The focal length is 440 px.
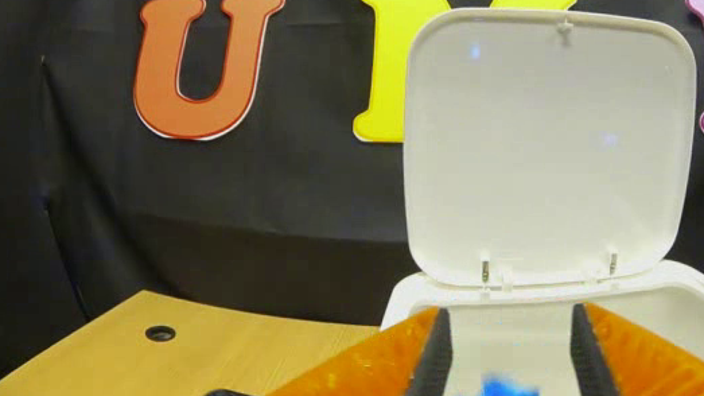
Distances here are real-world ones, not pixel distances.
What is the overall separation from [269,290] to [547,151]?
540mm

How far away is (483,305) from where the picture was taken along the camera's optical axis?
0.245 m

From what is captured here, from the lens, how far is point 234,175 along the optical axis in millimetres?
642

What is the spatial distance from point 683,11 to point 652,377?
0.662 meters

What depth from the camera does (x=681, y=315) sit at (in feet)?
0.657

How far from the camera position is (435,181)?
0.241 metres

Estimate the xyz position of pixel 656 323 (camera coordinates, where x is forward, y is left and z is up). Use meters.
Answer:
(0.223, -0.188, -0.106)

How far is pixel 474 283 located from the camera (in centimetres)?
25.5

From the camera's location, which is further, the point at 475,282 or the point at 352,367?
the point at 475,282

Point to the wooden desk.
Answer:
(107, 369)

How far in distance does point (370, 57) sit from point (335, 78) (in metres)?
0.061

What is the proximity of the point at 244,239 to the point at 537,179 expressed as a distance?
0.512 m

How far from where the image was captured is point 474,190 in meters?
0.238

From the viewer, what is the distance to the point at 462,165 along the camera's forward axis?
23.5cm

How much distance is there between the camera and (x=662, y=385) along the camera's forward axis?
0.250 ft

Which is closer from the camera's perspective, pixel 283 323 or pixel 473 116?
pixel 473 116

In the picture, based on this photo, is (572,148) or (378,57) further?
(378,57)

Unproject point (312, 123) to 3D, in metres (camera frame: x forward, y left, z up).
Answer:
(0.610, 0.059, 0.117)
